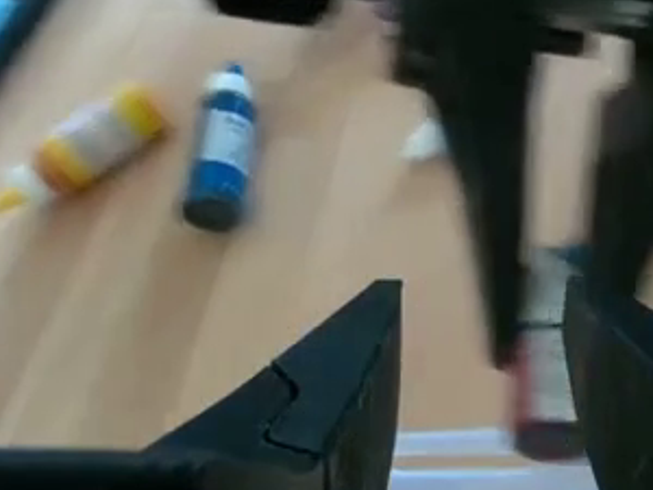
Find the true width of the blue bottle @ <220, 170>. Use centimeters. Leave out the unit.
3.2
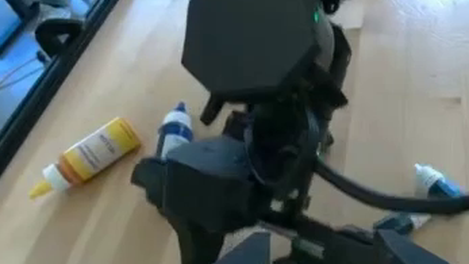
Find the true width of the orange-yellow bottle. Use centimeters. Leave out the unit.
3.4
